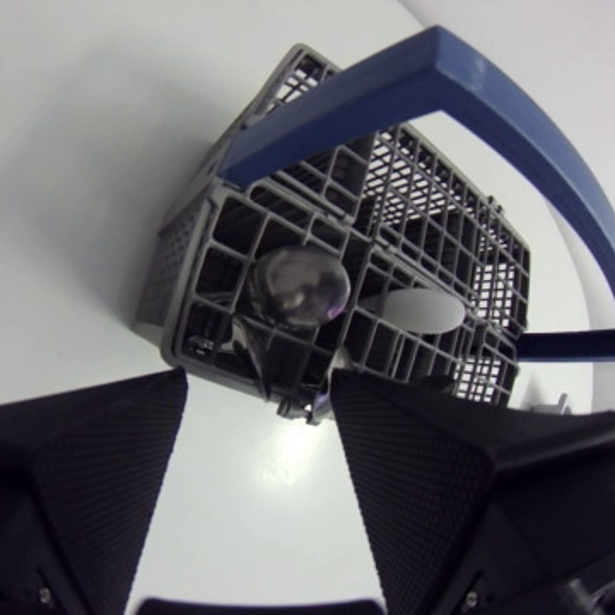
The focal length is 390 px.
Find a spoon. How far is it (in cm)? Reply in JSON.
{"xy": [308, 289], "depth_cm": 12.2}
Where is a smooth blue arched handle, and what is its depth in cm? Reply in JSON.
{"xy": [520, 128], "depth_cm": 6.2}
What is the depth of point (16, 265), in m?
0.199
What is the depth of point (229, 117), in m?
0.267
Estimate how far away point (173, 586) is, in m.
0.219
